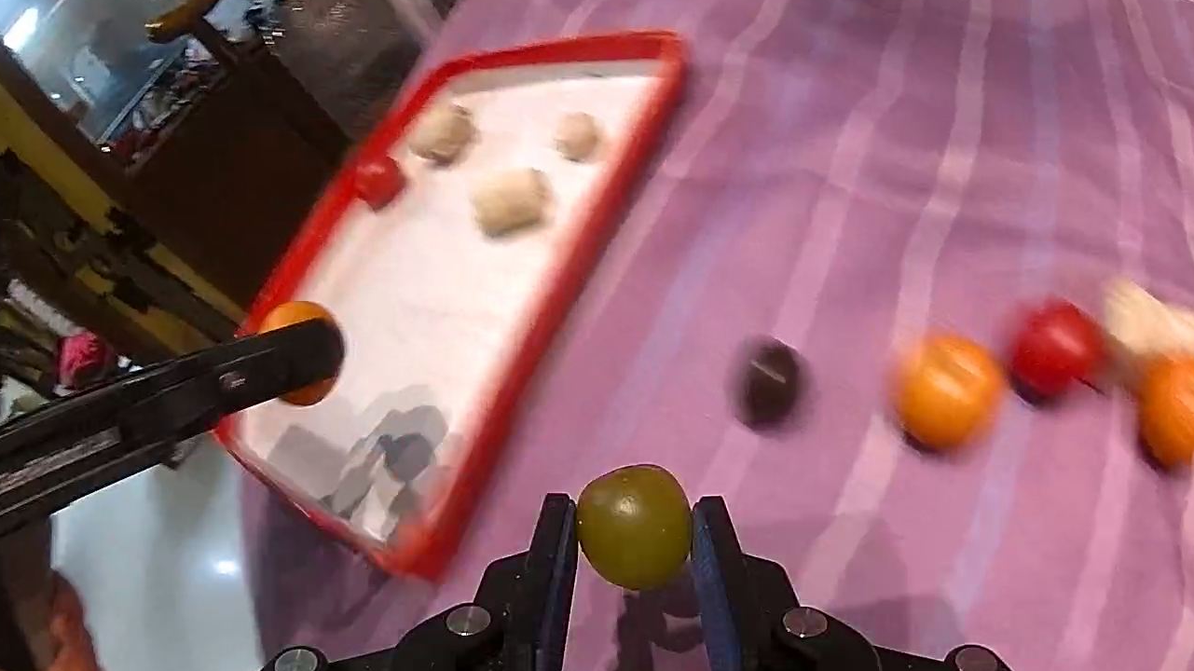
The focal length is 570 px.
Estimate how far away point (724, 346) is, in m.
0.206
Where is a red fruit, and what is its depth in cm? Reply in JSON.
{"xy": [1058, 347], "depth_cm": 14.0}
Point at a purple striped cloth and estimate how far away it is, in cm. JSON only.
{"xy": [962, 109], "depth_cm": 21.6}
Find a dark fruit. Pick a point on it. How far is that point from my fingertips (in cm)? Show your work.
Where the fingertips would meet: pixel (631, 519), depth ≈ 12.9 cm
Dark fruit: pixel (766, 385), depth ≈ 17.4 cm
Ahead = object depth - fingertip depth = 17.4 - 12.9 = 4.5 cm
Right of the fingertips ≈ 4.2 cm
Down from the fingertips ≈ -2.9 cm
Distance = √(ahead² + right² + down²) = √(4.5² + 4.2² + (-2.9)²) = 6.8 cm
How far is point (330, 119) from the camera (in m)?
0.645
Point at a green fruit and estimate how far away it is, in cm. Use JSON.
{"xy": [637, 527], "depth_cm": 11.6}
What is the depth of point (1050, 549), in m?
0.132
